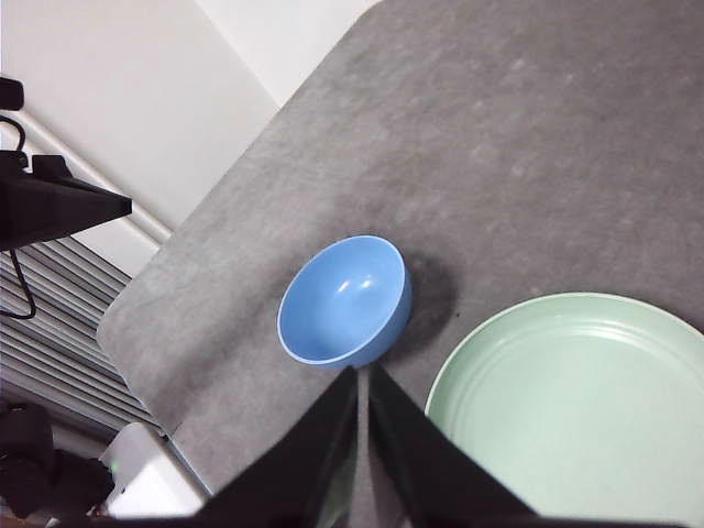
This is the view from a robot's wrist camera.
Operator: In camera depth, does carrying the green plate at <570, 395> to the bowl at <345, 305> take it farther from the lens or closer to the lens?
Robot: farther
Operator: Determine if the green plate at <570, 395> sits right or left of the bowl at <345, 305> in the picture.
Robot: right
Operator: Relative to where the bowl at <345, 305> is in the frame, is the green plate at <570, 395> up or down?
Robot: down
